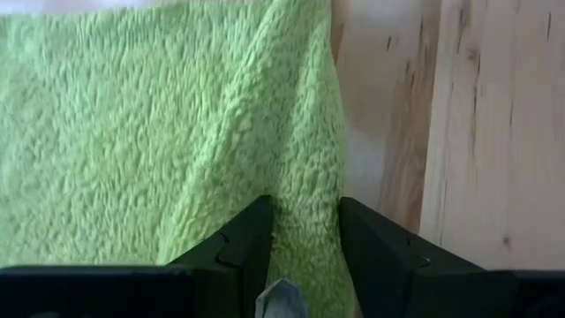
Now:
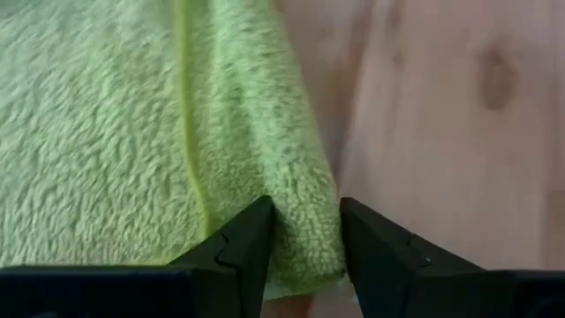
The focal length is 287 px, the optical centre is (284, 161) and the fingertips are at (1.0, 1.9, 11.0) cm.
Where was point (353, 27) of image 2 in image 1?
[421, 26]
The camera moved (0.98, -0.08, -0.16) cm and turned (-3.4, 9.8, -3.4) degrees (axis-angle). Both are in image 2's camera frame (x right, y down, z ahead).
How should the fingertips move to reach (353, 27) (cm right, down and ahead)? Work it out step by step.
Match in image 1: (421, 26)
Lens distortion: small
Corrected for the turn = (421, 26) rotated by (3.4, -9.8, 3.4) degrees = (375, 21)
Shift in x = 375 - 353 = 22 px
Pixels from centre = 375 - 284 = 91 px
Depth = (focal length × move right - pixels from centre × move ahead) / shift = (287 × 0.98 - 91 × (-0.16)) / 22 = (281.26 - (-14.56)) / 22 = 295.82 / 22 = 13.4 cm
Right of the camera = (x - centre x) × depth / focal length = (353 - 284) × 13.4 / 287 = 3.2 cm
Down from the camera = (y - centre y) × depth / focal length = (27 - 161) × 13.4 / 287 = -6.3 cm
Offset = (right, down, depth) - fingertips = (3.2, -6.3, 13.4) - (1.0, 1.9, 11.0) = (2.2, -8.2, 2.4) cm
Between the fingers? no
